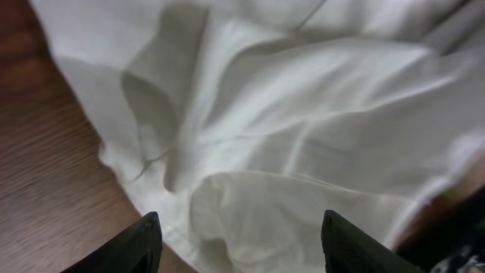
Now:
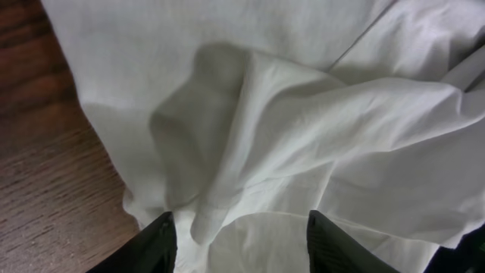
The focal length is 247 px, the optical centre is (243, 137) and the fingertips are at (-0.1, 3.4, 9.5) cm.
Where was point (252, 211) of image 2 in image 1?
[226, 168]
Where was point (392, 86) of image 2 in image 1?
[354, 45]
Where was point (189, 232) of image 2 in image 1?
[161, 183]
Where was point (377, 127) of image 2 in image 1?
[344, 85]
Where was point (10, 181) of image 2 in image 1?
out of view
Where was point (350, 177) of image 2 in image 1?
[323, 137]
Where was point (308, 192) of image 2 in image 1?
[281, 152]
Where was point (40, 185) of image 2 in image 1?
[24, 137]
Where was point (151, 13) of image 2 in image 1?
out of view
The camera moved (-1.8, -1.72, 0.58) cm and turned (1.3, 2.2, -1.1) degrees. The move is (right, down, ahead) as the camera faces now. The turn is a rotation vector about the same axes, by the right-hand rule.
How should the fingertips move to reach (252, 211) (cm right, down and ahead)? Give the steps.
In image 1: (226, 168)
Lens distortion: small
Corrected for the turn = (226, 168) rotated by (-1.3, -2.2, 1.1) degrees = (216, 173)
Disparity in y = 173 − 211 = -38 px
Pixels from centre = 173 − 137 = 36 px
Depth = (focal length × move down − pixels from centre × move ahead) / disparity = (247 × (-1.72) − 36 × 0.58) / (-38) = (-424.84 − 20.88) / (-38) = -445.72 / (-38) = 11.7 cm
Right of the camera = (x − centre x) × depth / focal length = (252 − 243) × 11.7 / 247 = 0.4 cm
Down from the camera = (y − centre y) × depth / focal length = (211 − 137) × 11.7 / 247 = 3.5 cm
Offset = (right, down, depth) − fingertips = (0.4, 3.5, 11.7) − (-0.1, 3.4, 9.5) = (0.5, 0.1, 2.2) cm
Between the fingers? no
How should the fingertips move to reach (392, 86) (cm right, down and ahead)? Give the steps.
In image 1: (354, 45)
Lens distortion: small
Corrected for the turn = (354, 45) rotated by (-1.3, -2.2, 1.1) degrees = (344, 55)
Disparity in x = 344 − 392 = -48 px
Pixels from centre = 344 − 243 = 101 px
Depth = (focal length × move right − pixels from centre × move ahead) / disparity = (247 × (-1.8) − 101 × 0.58) / (-48) = (-444.6 − 58.58) / (-48) = -503.18 / (-48) = 10.5 cm
Right of the camera = (x − centre x) × depth / focal length = (392 − 243) × 10.5 / 247 = 6.3 cm
Down from the camera = (y − centre y) × depth / focal length = (86 − 137) × 10.5 / 247 = -2.2 cm
Offset = (right, down, depth) − fingertips = (6.3, -2.2, 10.5) − (-0.1, 3.4, 9.5) = (6.4, -5.6, 1.0) cm
Between the fingers? no
